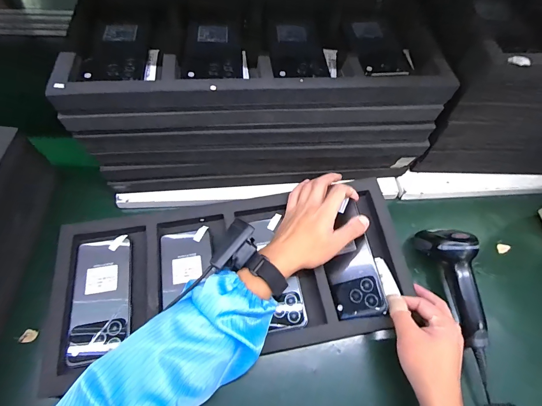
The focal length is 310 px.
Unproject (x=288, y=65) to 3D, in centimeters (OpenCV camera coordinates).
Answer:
(2.3, -17.6, 39.4)

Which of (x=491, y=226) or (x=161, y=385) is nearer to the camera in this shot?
(x=161, y=385)

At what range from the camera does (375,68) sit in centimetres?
40.8

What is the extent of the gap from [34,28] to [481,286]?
5.423 ft

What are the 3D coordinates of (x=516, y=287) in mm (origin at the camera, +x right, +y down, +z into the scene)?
(412, 142, 515)

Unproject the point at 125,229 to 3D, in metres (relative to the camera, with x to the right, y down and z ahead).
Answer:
(-0.225, 0.040, 0.472)

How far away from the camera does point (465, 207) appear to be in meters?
0.558

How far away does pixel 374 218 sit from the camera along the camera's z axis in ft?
1.587

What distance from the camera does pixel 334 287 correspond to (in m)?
0.445

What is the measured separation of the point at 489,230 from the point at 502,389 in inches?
9.80

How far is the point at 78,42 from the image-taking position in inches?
15.71

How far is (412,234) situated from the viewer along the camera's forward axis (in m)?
0.525

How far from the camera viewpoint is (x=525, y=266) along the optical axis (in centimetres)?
51.9

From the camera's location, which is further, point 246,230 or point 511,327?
point 511,327

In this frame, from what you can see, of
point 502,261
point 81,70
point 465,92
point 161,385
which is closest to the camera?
point 161,385

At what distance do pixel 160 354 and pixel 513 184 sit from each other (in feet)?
2.106

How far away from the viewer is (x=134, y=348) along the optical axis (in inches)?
12.44

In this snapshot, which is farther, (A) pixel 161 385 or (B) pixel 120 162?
(B) pixel 120 162

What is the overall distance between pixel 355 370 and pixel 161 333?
10.34 inches

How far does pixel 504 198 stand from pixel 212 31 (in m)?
0.572

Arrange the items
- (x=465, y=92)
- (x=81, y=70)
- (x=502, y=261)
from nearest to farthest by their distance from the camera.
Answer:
(x=81, y=70) → (x=465, y=92) → (x=502, y=261)

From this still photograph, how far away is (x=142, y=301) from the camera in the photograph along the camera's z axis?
1.373 ft

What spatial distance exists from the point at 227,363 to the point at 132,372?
10.4 cm
